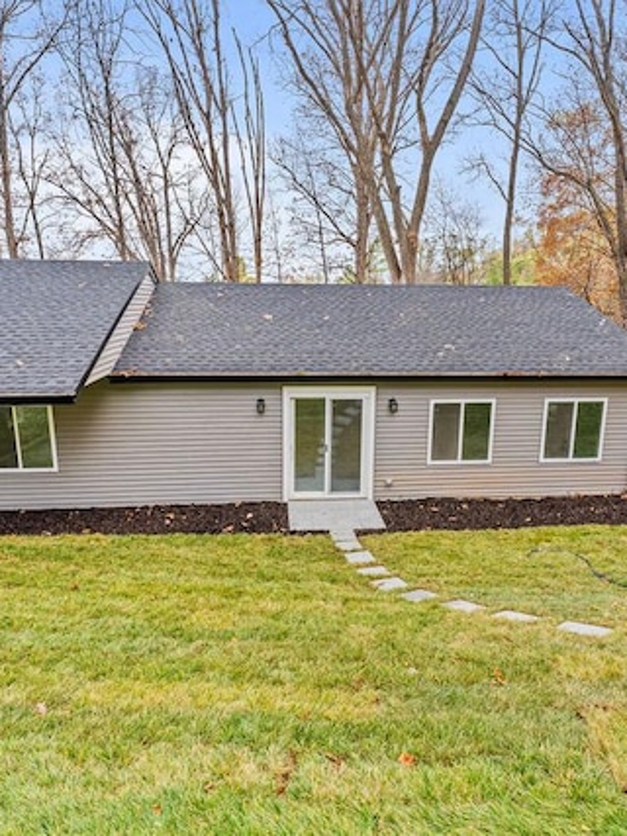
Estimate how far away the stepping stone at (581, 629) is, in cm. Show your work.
Endpoints: (558, 625), (609, 634)
Physical span ≈ 37.1 cm
Apparent span = √((609 - 558)² + (634 - 625)²) = 52 px
Focal length ≈ 520 px
Depth = focal length × physical span / apparent span = 520 × 37.1 / 52 = 371.0 cm
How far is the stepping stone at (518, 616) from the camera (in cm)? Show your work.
Endpoints: (495, 613), (537, 621)
Physical span ≈ 33.2 cm
Apparent span = √((537 - 495)² + (621 - 613)²) = 43 px
Depth = focal length × physical span / apparent span = 520 × 33.2 / 43 = 401.5 cm
